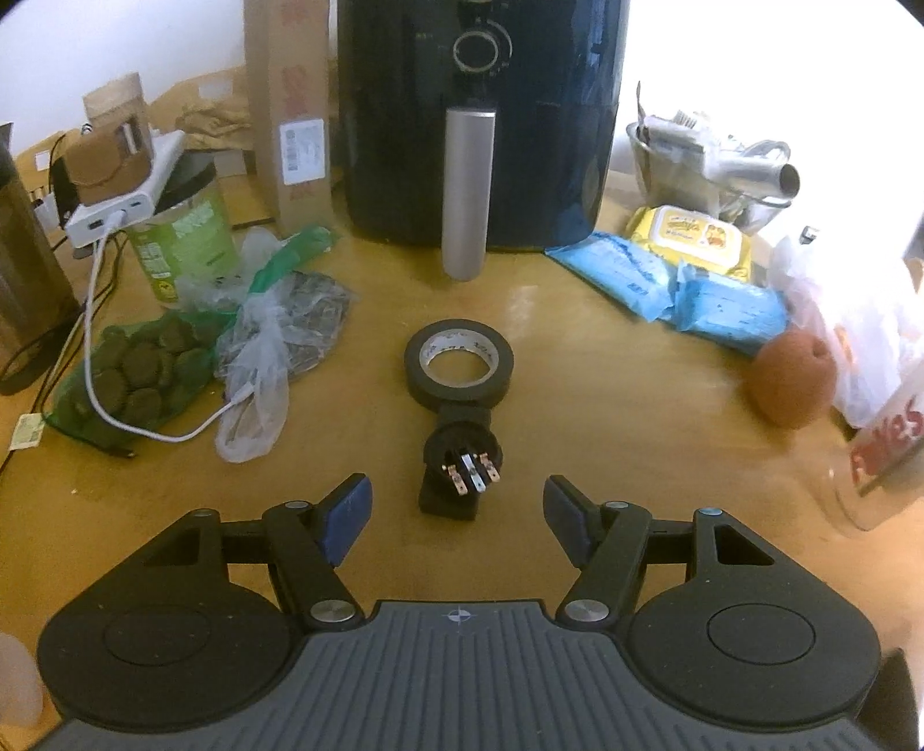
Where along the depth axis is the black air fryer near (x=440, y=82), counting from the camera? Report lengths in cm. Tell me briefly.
The depth of the black air fryer near (x=440, y=82) is 25.1 cm.
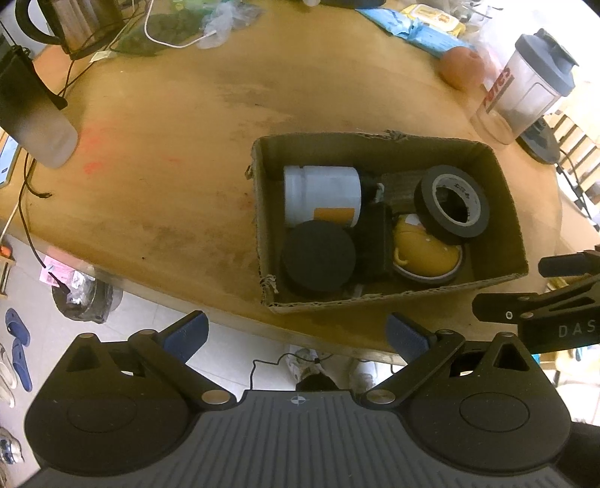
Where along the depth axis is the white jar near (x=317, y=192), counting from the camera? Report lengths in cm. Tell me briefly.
The depth of the white jar near (x=317, y=192) is 21.4 cm.
